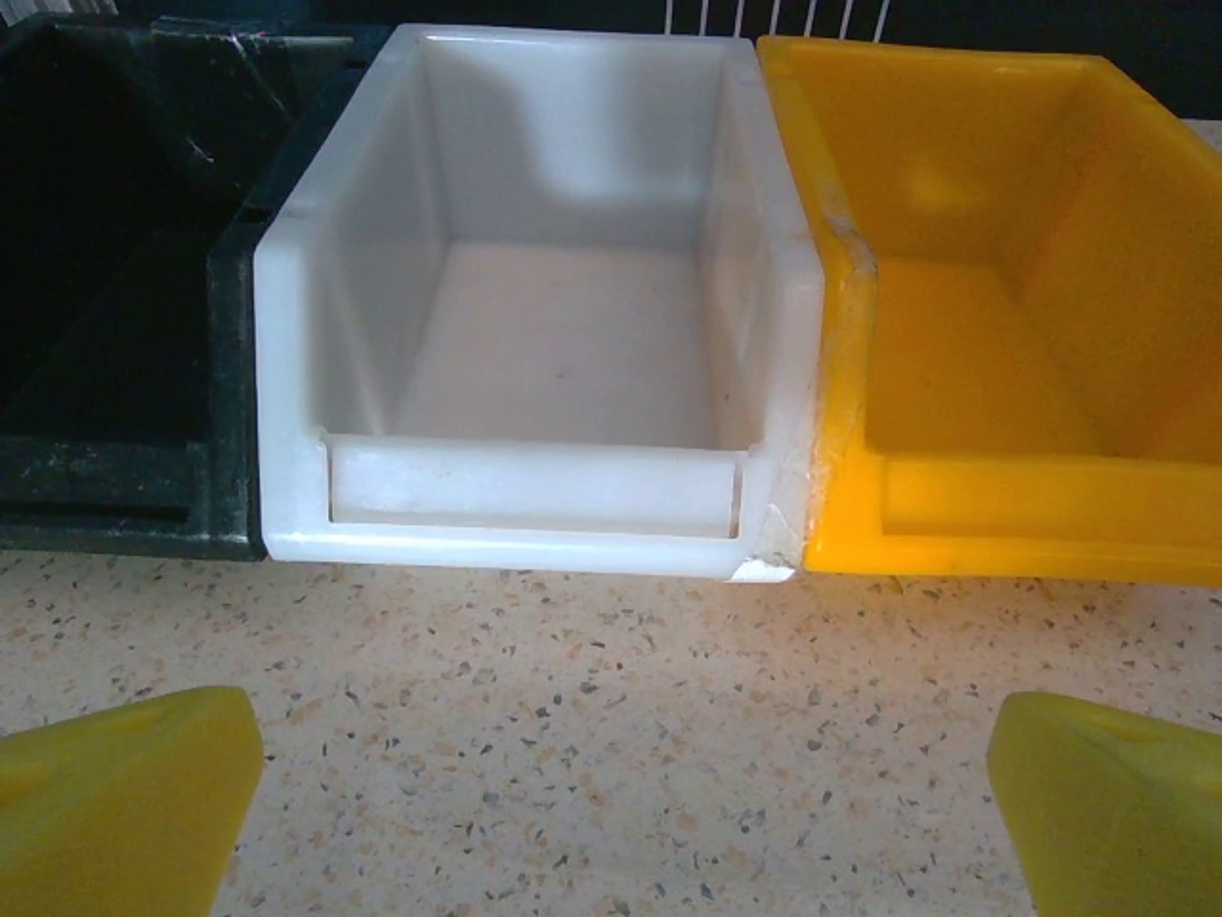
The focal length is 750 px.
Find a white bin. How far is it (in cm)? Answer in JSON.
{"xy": [541, 277], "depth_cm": 28.9}
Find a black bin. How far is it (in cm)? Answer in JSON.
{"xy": [159, 138], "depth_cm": 26.9}
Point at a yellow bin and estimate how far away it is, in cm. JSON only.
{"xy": [1016, 214], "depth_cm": 27.8}
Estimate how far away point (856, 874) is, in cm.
15.1
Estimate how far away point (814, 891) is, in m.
0.148
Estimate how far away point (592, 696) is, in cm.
17.5
